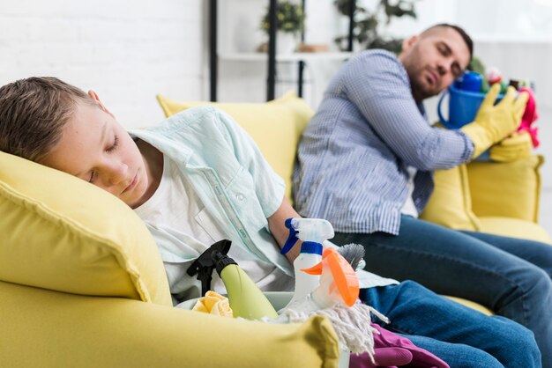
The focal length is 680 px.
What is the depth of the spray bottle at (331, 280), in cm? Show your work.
Edge pixels: (290, 303), (355, 303)
Real span: about 8.7 cm
Apparent span = 355 - 290 = 65 px
Depth = focal length * real span / apparent span = 680 * 8.7 / 65 = 91.0 cm
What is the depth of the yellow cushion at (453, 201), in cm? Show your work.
Edge pixels: (462, 164), (462, 230)
Real span: about 21.2 cm
Apparent span = 230 - 164 = 66 px
Depth = focal length * real span / apparent span = 680 * 21.2 / 66 = 218.4 cm
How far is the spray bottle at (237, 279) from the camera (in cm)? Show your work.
Edge pixels: (211, 245), (260, 320)
Real span: about 13.9 cm
Apparent span = sqrt((260 - 211)^2 + (320 - 245)^2) = 90 px
Depth = focal length * real span / apparent span = 680 * 13.9 / 90 = 105.0 cm
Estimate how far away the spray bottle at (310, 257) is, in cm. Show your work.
Edge pixels: (301, 217), (289, 307)
Real span: about 13.7 cm
Apparent span = sqrt((301 - 289)^2 + (307 - 217)^2) = 91 px
Depth = focal length * real span / apparent span = 680 * 13.7 / 91 = 102.4 cm
